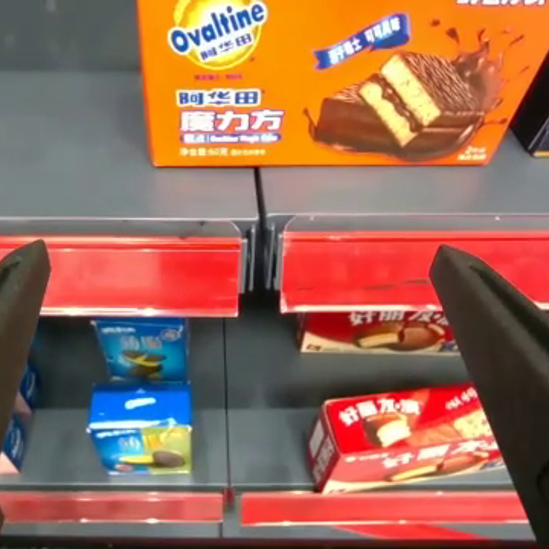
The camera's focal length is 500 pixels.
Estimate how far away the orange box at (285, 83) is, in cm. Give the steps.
Physical size ≈ 18.0 cm
Edges: (145, 83), (529, 83)
Apparent size = 529 − 145 = 384 px
Distance from the camera = focal length × physical size / apparent size = 500 × 18.0 / 384 = 23.4 cm
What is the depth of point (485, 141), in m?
0.26
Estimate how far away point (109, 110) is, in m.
0.30
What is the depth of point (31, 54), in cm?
34.0
